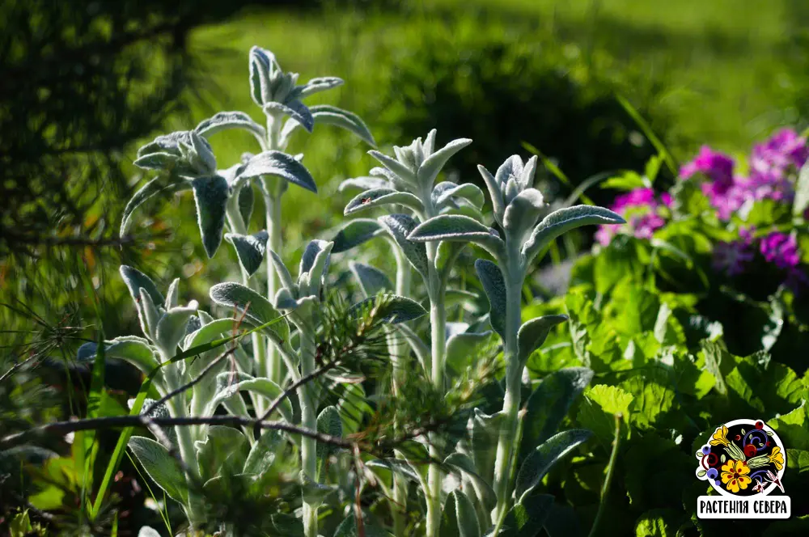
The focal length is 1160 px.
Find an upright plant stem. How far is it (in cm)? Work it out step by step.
Location: (509, 398)
Endpoints: (499, 519), (516, 257)
Span in pixels = sqrt((516 - 499)^2 + (519 - 257)^2) = 263 px
Actual span: about 18.0 cm
Depth = focal length * actual span / span in pixels = 1160 * 18.0 / 263 = 79.4 cm
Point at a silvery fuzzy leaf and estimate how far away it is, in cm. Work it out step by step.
Location: (566, 225)
Endpoints: (523, 245), (608, 209)
Span in pixels = sqrt((608 - 523)^2 + (245 - 209)^2) = 92 px
Actual span: about 6.3 cm
Depth = focal length * actual span / span in pixels = 1160 * 6.3 / 92 = 79.4 cm
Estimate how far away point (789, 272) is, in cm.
115.6
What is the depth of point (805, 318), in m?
1.110
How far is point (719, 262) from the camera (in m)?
1.177
